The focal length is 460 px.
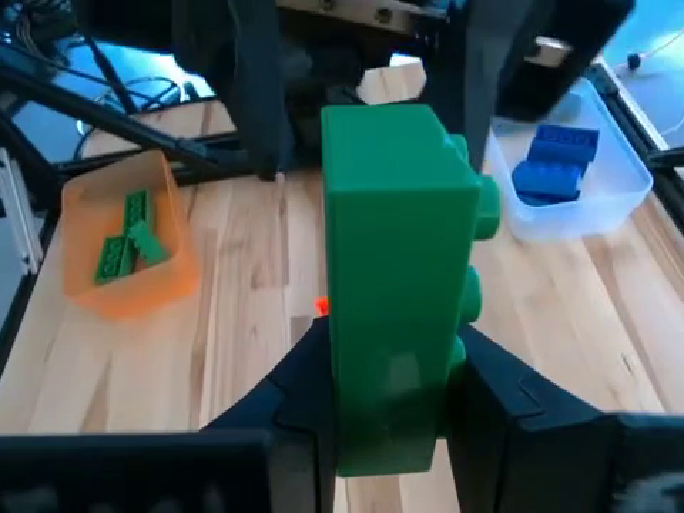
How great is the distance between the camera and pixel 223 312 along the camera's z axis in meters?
0.49

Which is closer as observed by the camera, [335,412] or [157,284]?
[335,412]

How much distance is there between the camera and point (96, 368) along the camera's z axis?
1.555 ft

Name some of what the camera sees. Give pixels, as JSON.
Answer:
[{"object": "clear tray", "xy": [610, 195]}]

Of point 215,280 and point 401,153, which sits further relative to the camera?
point 215,280

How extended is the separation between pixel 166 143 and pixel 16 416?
335 mm

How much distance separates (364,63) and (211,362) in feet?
1.17

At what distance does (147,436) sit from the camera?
0.04 meters

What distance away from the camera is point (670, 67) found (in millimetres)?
1944

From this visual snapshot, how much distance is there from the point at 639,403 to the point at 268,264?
14.86 inches

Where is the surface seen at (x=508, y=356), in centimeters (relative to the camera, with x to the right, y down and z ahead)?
(2.9, 1.8, 8.2)

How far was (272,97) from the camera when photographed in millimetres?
138

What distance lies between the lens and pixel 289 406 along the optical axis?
0.214 feet

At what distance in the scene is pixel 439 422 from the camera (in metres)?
0.09

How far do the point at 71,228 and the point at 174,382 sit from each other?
9.01 inches

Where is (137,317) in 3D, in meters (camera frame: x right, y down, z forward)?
(-0.225, 0.066, 0.504)

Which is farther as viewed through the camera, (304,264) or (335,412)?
(304,264)

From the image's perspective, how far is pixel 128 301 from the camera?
1.582 ft
